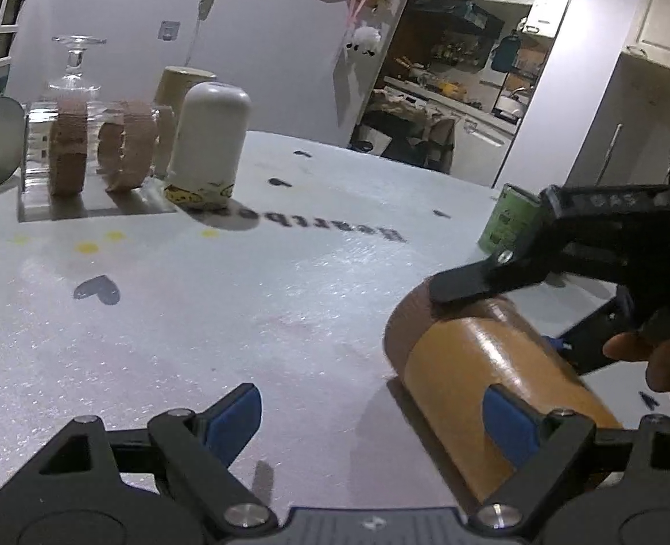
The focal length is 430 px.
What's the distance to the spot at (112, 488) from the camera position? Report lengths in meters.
0.062
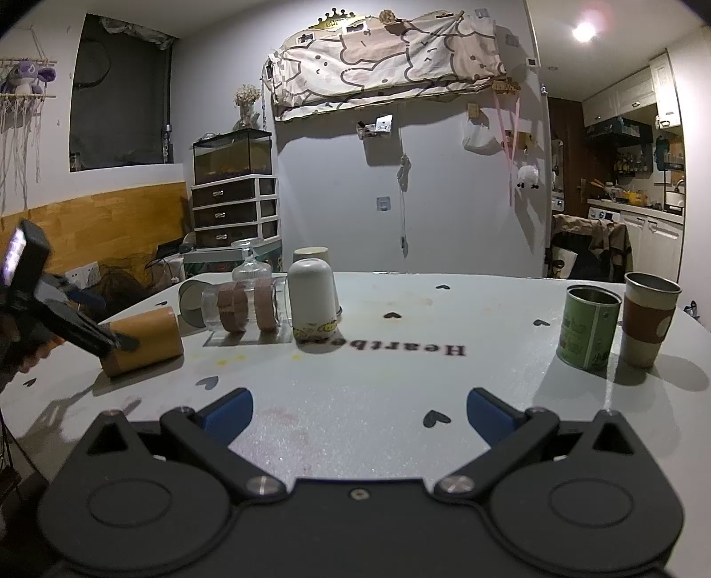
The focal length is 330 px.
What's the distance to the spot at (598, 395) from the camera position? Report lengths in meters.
0.274
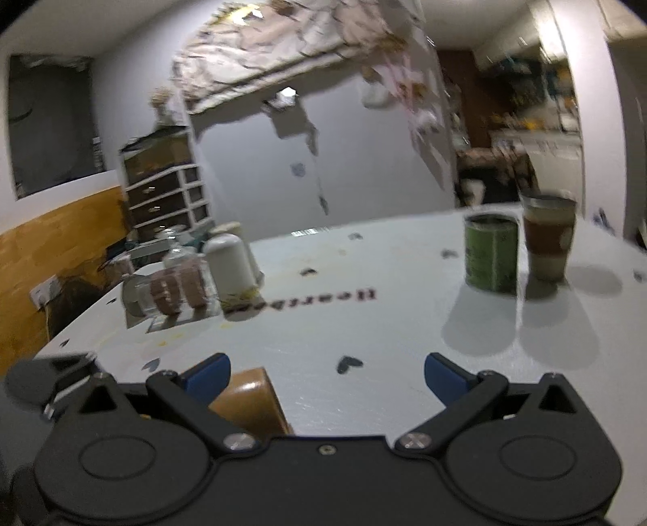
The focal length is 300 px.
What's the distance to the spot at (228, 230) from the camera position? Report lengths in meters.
0.464
